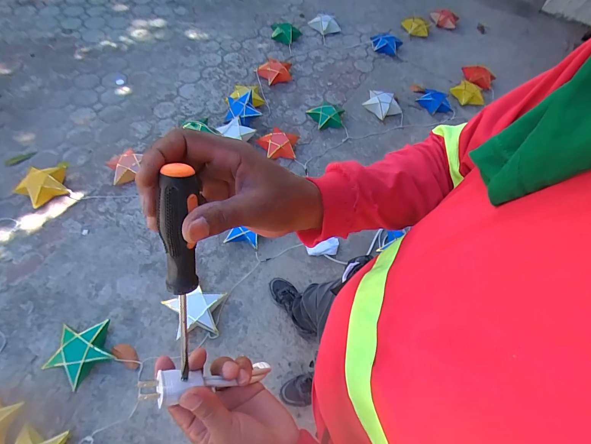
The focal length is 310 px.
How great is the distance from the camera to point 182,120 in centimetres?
201.9

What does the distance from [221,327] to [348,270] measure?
36.85 inches

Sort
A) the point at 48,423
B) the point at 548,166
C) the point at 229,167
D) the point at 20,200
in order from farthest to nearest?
the point at 20,200 → the point at 48,423 → the point at 229,167 → the point at 548,166

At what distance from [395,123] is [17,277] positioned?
2.304 m

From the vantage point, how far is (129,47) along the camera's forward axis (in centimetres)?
223.2

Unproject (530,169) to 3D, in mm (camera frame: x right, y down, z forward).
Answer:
(137, -31, 178)

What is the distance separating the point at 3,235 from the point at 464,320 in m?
2.013

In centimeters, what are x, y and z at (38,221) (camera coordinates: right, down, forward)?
(-130.8, -0.5, 155.4)

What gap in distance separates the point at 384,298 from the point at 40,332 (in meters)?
1.620

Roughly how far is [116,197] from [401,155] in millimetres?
1690

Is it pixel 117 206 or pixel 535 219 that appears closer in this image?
pixel 535 219

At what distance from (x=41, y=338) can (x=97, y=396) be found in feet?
1.209

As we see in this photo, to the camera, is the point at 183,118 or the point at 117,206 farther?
the point at 183,118

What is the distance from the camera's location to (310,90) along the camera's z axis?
7.381 feet

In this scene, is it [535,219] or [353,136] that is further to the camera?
[353,136]

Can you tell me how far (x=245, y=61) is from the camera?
229.8cm

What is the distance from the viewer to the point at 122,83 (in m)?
2.043

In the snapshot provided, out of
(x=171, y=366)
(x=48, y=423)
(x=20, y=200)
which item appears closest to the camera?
(x=171, y=366)

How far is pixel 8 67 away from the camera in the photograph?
1.990 meters

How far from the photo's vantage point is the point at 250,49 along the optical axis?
235.1cm

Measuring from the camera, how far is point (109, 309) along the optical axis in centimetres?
137.1

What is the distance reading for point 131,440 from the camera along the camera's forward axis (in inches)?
45.00

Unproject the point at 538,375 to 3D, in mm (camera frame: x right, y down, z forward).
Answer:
(120, 75, 150)
